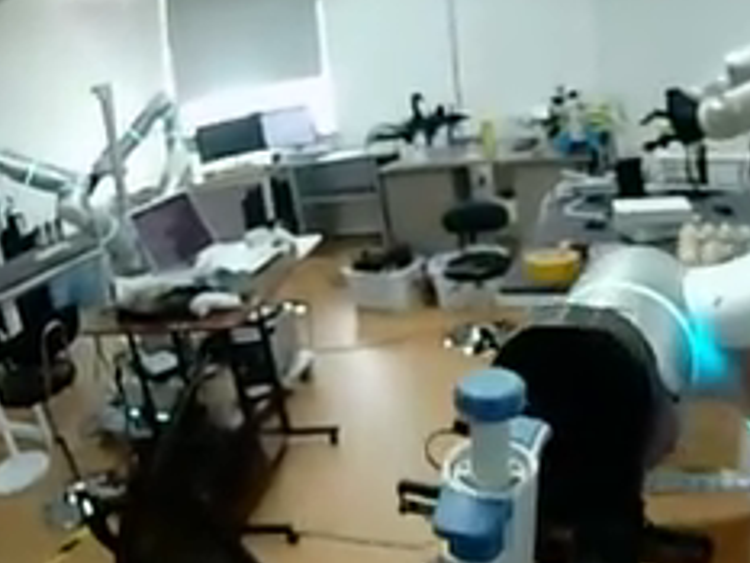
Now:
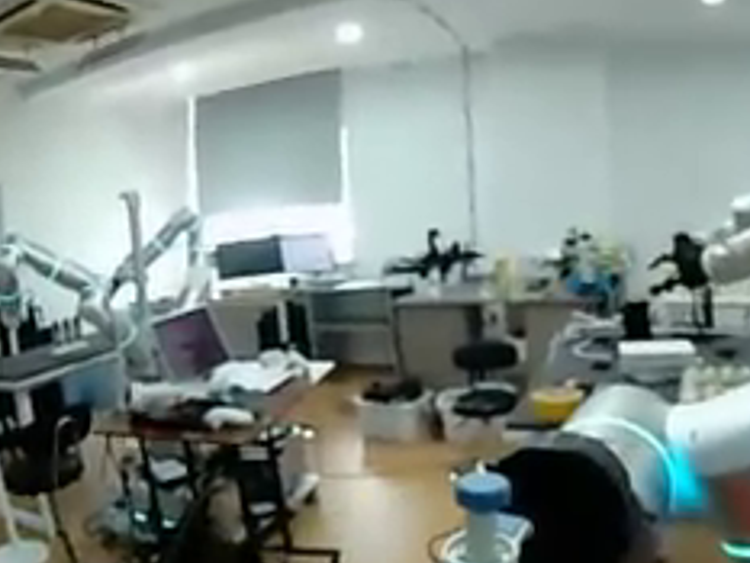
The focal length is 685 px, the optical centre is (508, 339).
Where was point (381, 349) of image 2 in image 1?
[369, 217]
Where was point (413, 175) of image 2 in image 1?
[393, 40]
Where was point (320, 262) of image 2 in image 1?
[302, 135]
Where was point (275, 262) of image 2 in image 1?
[256, 139]
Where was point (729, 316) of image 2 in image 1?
[723, 173]
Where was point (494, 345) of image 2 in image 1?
[483, 207]
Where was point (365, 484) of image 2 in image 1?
[360, 356]
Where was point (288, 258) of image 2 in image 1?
[269, 135]
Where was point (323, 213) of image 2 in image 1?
[303, 87]
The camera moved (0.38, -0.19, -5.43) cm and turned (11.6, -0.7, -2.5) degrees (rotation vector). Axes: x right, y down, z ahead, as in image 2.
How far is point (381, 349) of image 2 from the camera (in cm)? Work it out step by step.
Match in image 1: (369, 217)
Lens distortion: small
Without the rotation = (369, 217) rotated by (-11.6, 0.7, 2.5) degrees = (382, 351)
Disparity in y = 351 − 349 = 2 px, too small to triangulate
Depth ≈ 534.4 cm
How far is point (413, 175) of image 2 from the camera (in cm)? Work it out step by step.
Match in image 1: (393, 40)
Lens distortion: too large to triangulate
Depth ≈ 518.6 cm
